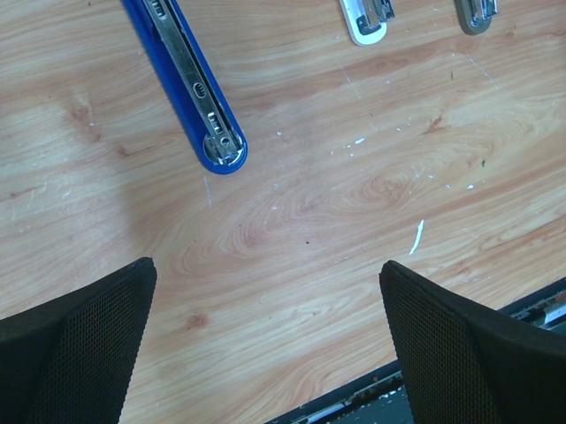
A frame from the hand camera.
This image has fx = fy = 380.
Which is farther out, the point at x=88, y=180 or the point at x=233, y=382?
The point at x=233, y=382.

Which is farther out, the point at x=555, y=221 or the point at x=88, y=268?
The point at x=555, y=221.

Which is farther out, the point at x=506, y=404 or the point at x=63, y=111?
The point at x=63, y=111.

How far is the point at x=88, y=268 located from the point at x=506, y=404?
0.270 m.

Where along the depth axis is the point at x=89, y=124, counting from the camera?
0.256 m.

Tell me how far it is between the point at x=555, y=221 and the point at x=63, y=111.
0.467 m.

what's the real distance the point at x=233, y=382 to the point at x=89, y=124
0.232 m.

